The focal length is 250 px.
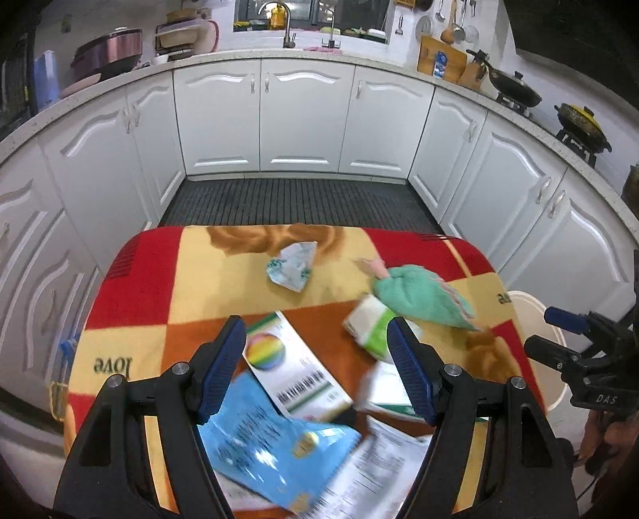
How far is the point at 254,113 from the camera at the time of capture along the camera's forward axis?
106.3 centimetres

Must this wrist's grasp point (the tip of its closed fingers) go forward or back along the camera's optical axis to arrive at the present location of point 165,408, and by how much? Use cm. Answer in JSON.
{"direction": "back", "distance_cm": 7.7}

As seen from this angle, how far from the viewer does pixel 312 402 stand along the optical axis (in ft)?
0.541

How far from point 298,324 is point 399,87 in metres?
1.320

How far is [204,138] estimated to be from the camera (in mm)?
1120

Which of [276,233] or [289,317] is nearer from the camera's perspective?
[289,317]

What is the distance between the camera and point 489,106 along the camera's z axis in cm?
64.6

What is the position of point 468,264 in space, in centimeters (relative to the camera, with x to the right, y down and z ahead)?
(23.2, 0.6, 32.3)

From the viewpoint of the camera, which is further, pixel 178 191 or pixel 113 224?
pixel 178 191

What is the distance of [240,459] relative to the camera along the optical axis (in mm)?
118

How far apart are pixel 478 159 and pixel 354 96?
68.3cm

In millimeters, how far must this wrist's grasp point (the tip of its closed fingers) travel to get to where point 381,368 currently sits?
76

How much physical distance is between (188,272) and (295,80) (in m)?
1.127

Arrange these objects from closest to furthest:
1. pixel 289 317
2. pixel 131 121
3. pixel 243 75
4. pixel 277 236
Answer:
pixel 289 317 → pixel 277 236 → pixel 131 121 → pixel 243 75

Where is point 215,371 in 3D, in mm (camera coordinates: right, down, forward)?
(-36, 40, 78)

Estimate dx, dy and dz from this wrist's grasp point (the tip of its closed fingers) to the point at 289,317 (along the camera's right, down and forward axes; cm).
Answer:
(-2.7, 2.3, 11.3)

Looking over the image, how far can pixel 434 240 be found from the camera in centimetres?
35.2

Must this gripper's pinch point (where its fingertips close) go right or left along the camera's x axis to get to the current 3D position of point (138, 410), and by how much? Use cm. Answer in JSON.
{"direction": "left", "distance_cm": 6.2}

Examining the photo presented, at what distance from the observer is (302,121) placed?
113.8 centimetres

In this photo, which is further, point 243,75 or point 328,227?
point 243,75

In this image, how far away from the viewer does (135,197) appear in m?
0.730

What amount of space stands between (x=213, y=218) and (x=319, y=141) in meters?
0.696

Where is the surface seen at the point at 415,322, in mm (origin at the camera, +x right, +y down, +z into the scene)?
(111, 69, 253)

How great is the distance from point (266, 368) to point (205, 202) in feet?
3.964

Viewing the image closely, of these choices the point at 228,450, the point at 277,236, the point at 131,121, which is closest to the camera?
the point at 228,450

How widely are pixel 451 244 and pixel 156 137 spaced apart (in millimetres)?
1166

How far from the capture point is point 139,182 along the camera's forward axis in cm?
75.6
